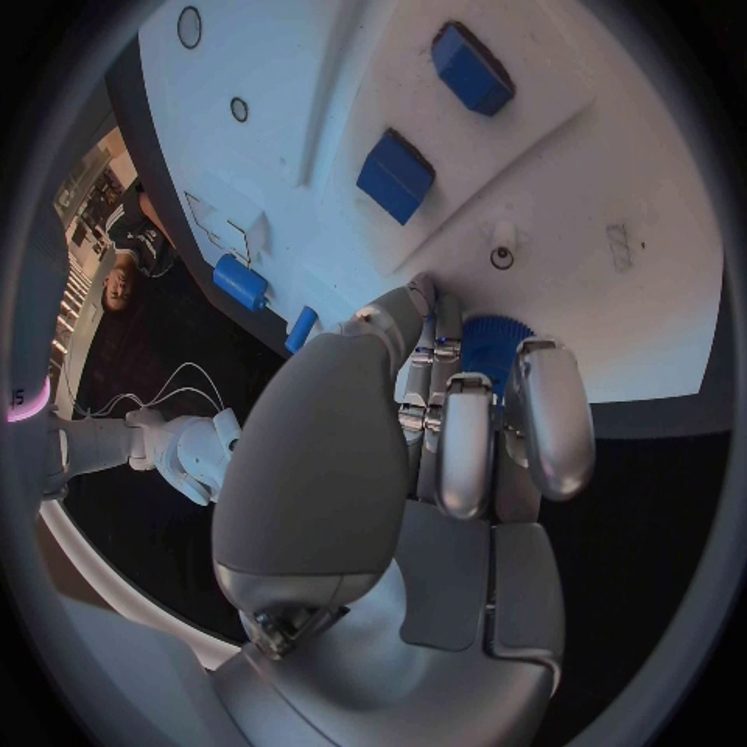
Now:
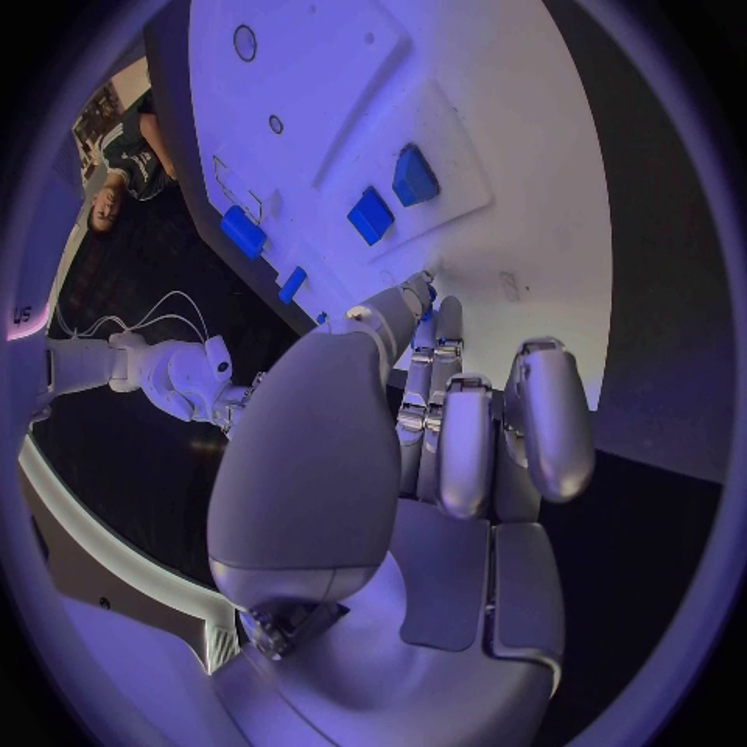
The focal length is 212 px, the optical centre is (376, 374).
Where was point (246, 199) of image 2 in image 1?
[230, 236]
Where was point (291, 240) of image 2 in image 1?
[292, 275]
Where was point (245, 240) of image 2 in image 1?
[241, 290]
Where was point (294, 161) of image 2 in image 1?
[271, 150]
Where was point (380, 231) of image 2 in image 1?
[417, 191]
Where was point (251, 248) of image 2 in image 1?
[249, 297]
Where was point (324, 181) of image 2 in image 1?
[316, 165]
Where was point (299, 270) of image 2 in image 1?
[307, 309]
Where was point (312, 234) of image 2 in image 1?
[314, 257]
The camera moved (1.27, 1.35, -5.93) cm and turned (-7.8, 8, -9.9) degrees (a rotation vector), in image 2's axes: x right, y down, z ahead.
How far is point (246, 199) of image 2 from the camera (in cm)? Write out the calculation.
Match in image 1: (230, 236)
Lens distortion: too large to triangulate
Depth by eye ≈ 15.7 cm
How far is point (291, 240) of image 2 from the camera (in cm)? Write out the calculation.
Match in image 1: (292, 275)
Lens distortion: too large to triangulate
Depth by eye ≈ 21.4 cm
